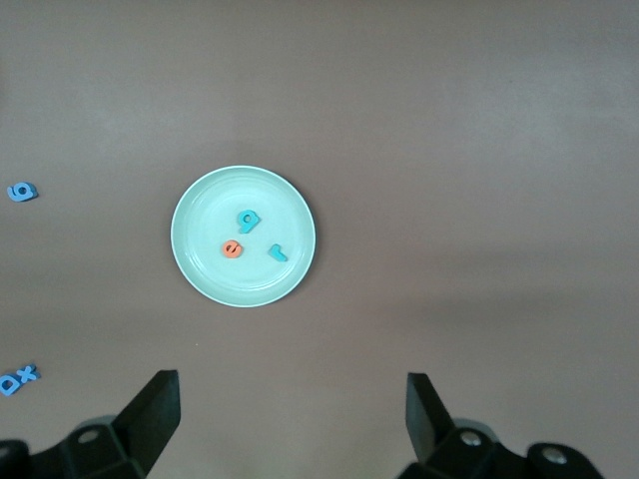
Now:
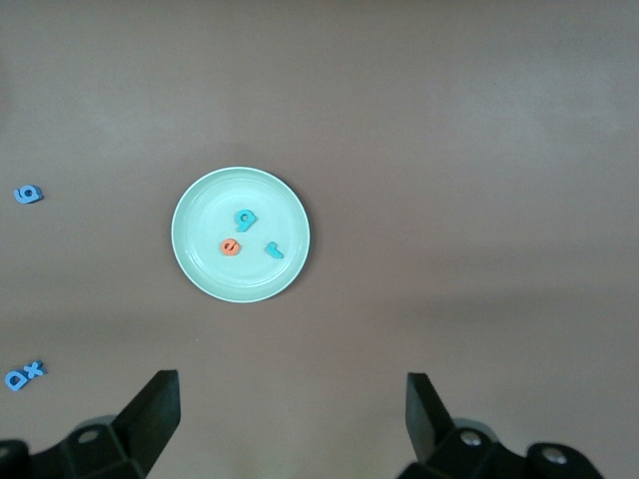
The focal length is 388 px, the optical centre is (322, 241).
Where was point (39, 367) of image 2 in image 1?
[32, 372]
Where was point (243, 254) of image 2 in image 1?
[245, 257]
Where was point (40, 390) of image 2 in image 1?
[34, 395]
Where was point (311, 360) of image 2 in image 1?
[314, 367]
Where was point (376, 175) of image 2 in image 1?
[386, 175]
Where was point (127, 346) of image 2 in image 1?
[124, 351]
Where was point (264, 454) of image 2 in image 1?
[265, 463]
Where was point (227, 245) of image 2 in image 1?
[228, 247]
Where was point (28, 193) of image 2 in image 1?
[22, 190]
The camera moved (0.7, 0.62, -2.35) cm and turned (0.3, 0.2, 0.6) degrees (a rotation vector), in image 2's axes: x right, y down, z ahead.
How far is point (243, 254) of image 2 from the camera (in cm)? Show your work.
Same point in image 1: (245, 257)
Lens distortion: small
Without the rotation = (245, 257) rotated by (-0.3, -0.2, -0.6) degrees = (244, 260)
Parallax in y = 260 - 254 = 6 px, too small to triangulate
Estimated depth ≈ 58.0 cm
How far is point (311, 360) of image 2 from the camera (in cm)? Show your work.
Same point in image 1: (314, 367)
Lens distortion: small
Without the rotation = (314, 367) rotated by (-0.3, -0.2, -0.6) degrees = (314, 369)
Parallax in y = 369 - 360 = 9 px, too small to triangulate
Estimated depth ≈ 61.6 cm
